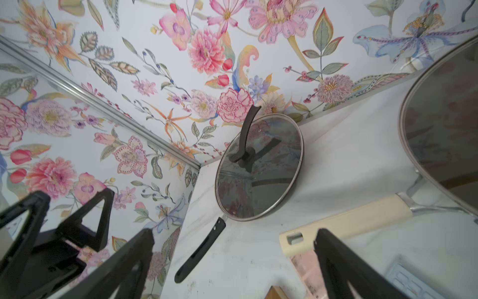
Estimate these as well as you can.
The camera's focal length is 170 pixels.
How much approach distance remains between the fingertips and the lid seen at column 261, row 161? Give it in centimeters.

33.5

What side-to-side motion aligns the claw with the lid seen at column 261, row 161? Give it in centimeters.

right 7.5

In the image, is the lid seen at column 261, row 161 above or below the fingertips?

Above

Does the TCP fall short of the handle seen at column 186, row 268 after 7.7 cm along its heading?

Yes

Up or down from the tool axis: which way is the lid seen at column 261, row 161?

down

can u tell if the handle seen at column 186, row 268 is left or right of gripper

left

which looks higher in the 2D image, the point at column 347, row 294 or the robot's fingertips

The robot's fingertips

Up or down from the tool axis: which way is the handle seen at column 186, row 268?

down

